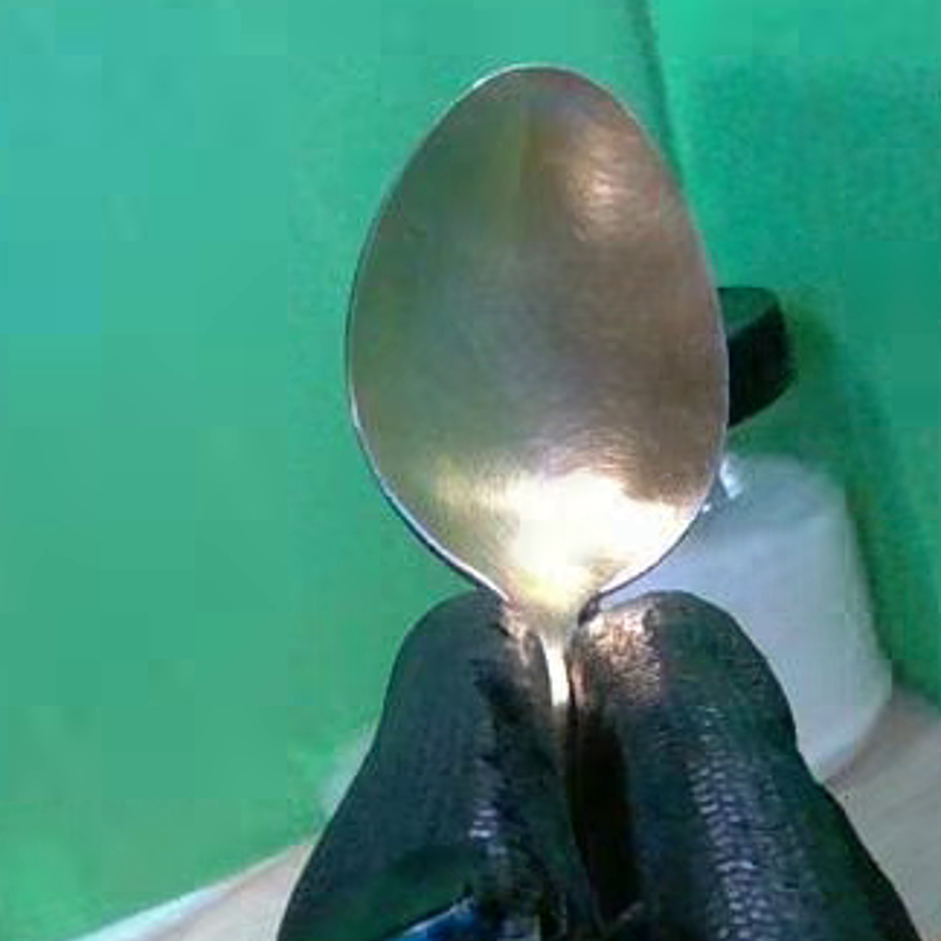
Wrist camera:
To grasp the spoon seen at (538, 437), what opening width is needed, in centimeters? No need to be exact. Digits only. 4
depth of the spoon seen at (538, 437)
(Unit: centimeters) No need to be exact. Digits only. 12
